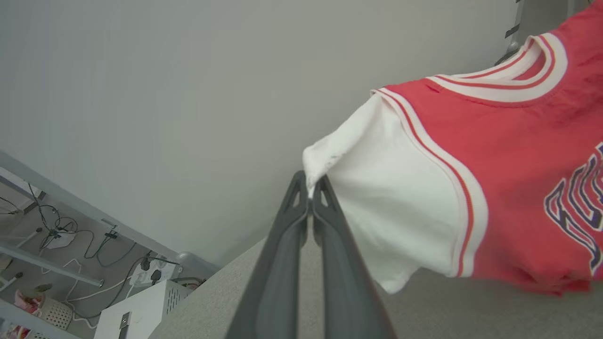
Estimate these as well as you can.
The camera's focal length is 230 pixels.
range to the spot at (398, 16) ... 48.2 centimetres
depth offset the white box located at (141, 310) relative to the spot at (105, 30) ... 31.6 centimetres
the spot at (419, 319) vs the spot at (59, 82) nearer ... the spot at (419, 319)
